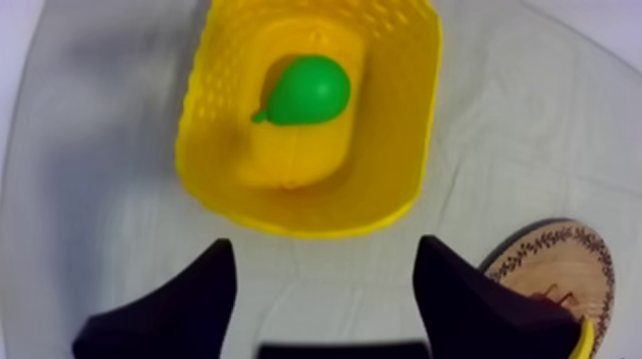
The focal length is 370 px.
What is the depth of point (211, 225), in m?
0.38
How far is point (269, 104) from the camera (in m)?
0.34
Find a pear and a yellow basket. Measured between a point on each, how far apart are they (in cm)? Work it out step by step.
Pear: at (307, 90), depth: about 31.5 cm
Yellow basket: at (396, 153), depth: about 32.8 cm
Difference across the image: about 9.7 cm
Depth difference = 32.8 - 31.5 = 1.3 cm
Distance = sqrt(difference across the image^2 + depth difference^2) = sqrt(9.7^2 + 1.3^2) = 9.8 cm
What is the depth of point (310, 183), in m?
0.39
